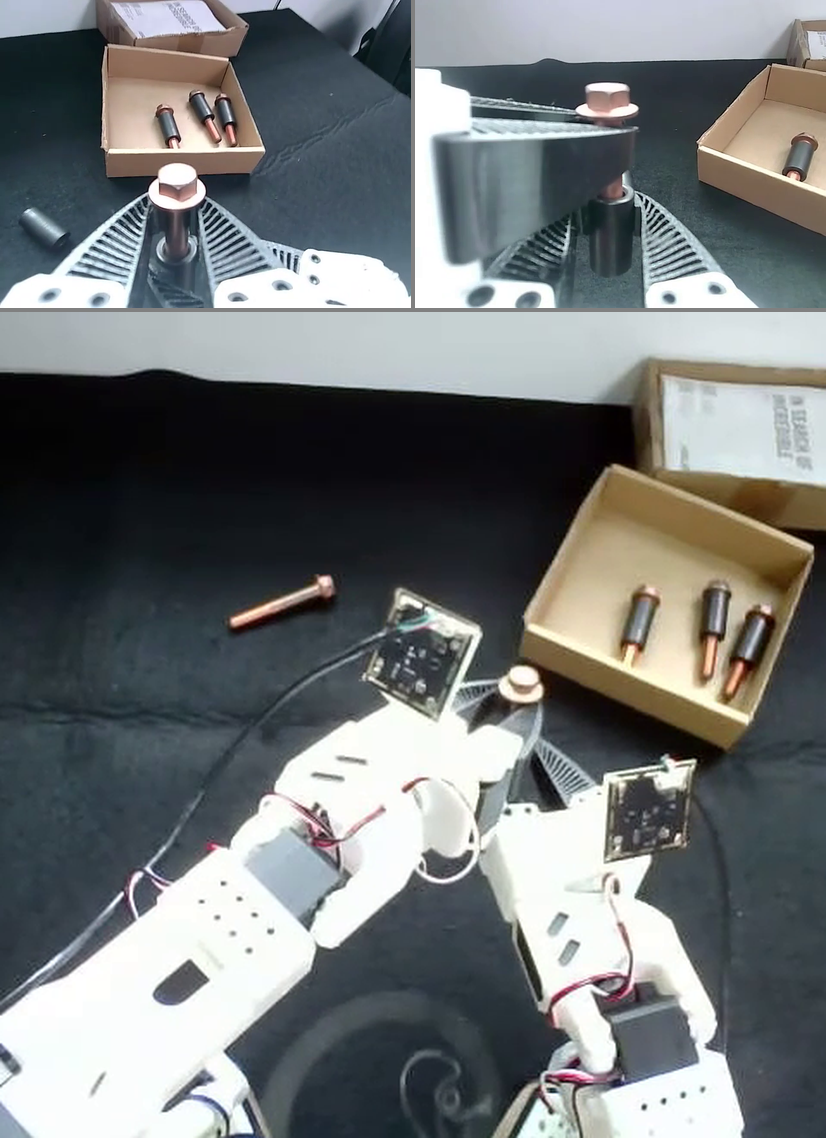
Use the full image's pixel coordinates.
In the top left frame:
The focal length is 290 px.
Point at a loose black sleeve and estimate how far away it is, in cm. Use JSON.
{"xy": [44, 229], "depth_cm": 21.9}
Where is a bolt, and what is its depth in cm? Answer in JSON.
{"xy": [176, 185], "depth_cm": 11.0}
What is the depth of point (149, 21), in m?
0.396
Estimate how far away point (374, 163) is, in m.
0.420
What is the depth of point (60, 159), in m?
0.270
